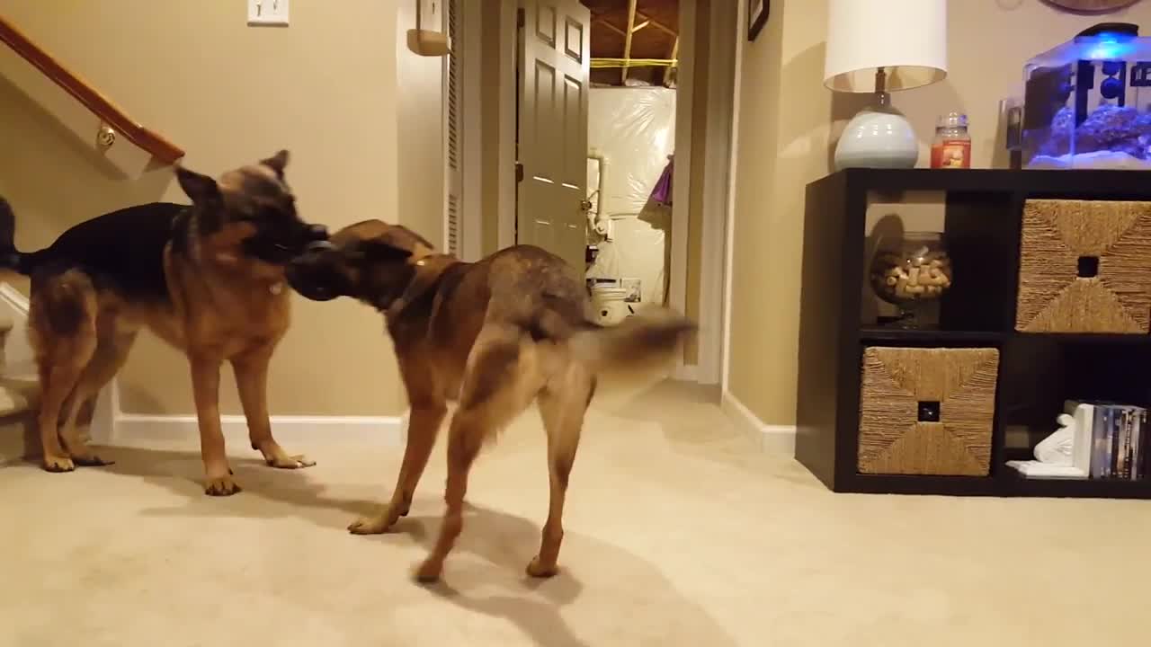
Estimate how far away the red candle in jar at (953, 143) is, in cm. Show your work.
Edge pixels: (950, 112), (950, 168)
Real span ≈ 15.3 cm
Span in pixels = 168 − 112 = 56 px
Focal length ≈ 720 px
Distance from the camera = focal length × real span ÷ span in pixels = 720 × 15.3 ÷ 56 = 196.7 cm
